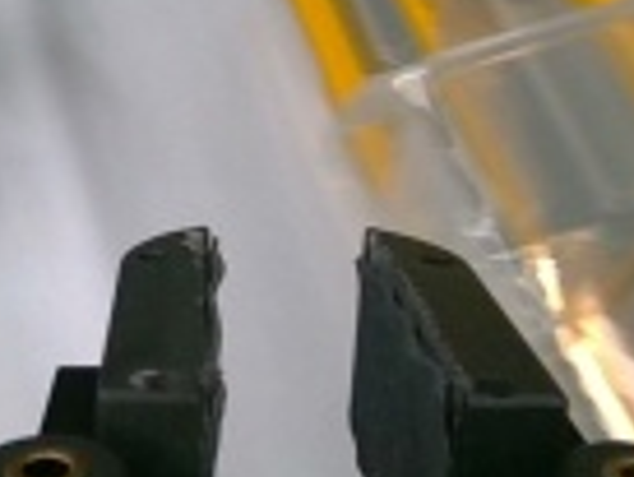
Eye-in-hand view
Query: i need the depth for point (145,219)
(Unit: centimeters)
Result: Around 46.4 cm.
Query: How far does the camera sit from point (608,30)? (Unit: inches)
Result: Around 6.4 in.
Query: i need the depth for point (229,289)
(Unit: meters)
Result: Around 0.450 m.
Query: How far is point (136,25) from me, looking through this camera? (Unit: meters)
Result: Around 0.515 m.
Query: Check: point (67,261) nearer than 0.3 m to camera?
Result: No.
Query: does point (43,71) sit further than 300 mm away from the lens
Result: Yes.
